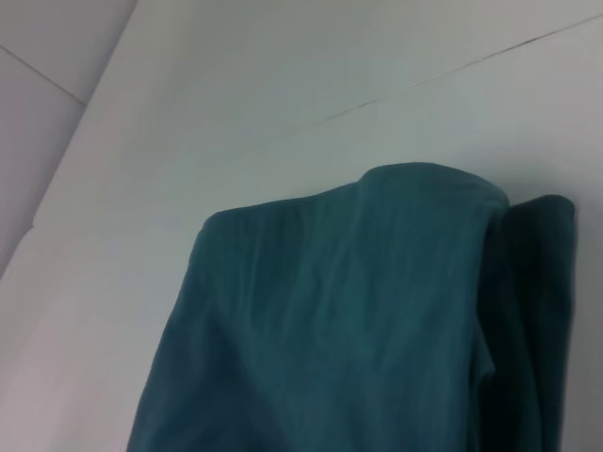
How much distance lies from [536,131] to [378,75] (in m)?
0.15

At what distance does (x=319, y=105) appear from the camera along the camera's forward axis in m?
0.45

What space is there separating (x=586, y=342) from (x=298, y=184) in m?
0.23

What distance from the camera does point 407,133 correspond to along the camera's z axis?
1.181 ft

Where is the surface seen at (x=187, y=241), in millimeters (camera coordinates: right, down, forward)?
(-100, 11, 481)

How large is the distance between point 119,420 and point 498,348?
0.30 meters

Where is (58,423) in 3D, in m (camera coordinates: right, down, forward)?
(-0.206, 0.162, 0.479)

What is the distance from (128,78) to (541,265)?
72.3 centimetres

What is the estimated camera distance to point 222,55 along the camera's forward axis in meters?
0.63

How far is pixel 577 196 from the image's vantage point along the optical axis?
26.1cm

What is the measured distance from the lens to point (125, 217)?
23.35 inches

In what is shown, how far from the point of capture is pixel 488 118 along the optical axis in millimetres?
321

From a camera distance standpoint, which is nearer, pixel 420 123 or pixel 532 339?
pixel 532 339

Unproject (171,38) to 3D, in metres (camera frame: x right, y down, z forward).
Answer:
(-0.185, -0.260, 0.785)

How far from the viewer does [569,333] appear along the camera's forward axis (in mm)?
228

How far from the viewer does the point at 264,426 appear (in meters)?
0.31

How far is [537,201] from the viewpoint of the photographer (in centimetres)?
25.9

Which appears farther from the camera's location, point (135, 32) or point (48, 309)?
point (135, 32)

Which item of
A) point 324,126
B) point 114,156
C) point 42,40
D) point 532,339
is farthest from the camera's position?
point 42,40

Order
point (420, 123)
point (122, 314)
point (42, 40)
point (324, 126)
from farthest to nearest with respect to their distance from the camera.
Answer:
point (42, 40), point (122, 314), point (324, 126), point (420, 123)

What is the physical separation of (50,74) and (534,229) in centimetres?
83.6

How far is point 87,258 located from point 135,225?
0.08m
